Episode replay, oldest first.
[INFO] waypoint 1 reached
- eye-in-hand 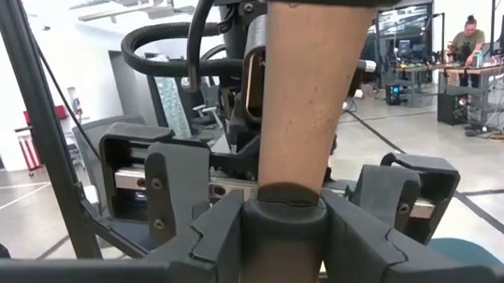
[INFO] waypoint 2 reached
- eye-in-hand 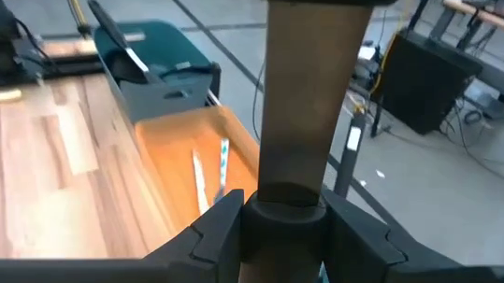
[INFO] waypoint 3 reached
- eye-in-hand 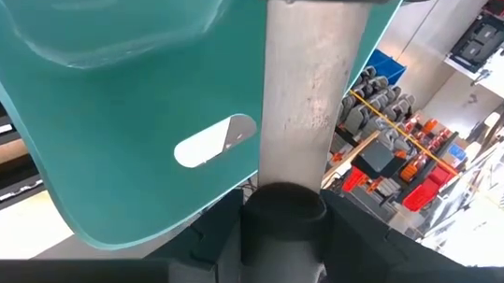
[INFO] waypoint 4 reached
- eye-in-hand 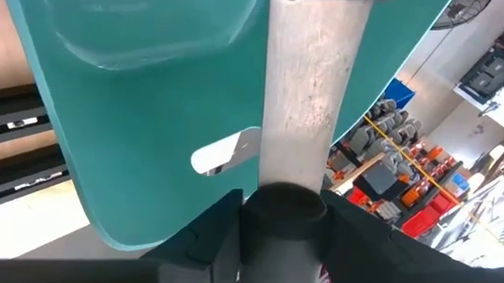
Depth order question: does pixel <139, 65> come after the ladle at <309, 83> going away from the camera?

Yes.

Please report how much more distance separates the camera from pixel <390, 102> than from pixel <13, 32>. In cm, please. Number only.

273.8

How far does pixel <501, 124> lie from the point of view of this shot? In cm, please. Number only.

468.4

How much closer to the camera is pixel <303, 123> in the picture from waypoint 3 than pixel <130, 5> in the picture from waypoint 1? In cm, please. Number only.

530.6

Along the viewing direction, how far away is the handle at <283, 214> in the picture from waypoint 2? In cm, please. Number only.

8.5

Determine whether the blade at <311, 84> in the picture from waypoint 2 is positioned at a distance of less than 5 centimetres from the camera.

No.

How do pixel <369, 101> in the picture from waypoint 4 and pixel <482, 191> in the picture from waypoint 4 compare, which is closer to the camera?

pixel <369, 101> in the picture from waypoint 4

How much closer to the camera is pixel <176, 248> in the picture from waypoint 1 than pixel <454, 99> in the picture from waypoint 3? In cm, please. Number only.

493.2

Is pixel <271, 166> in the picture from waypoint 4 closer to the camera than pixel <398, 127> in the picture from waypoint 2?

Yes.

